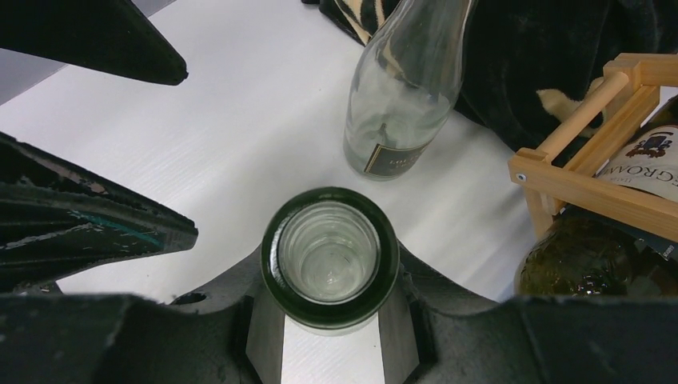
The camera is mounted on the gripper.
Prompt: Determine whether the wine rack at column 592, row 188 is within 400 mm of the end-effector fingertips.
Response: Yes.

